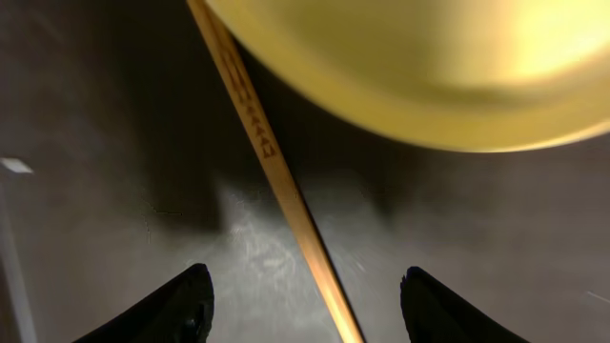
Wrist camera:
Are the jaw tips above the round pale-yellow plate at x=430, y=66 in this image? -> No.
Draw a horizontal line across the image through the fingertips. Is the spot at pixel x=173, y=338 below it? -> Yes.
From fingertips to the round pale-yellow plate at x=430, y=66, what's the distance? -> 76 mm.
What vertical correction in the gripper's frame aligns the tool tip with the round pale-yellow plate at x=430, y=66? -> Move 60 mm up.
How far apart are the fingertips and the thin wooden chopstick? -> It's 37 mm.
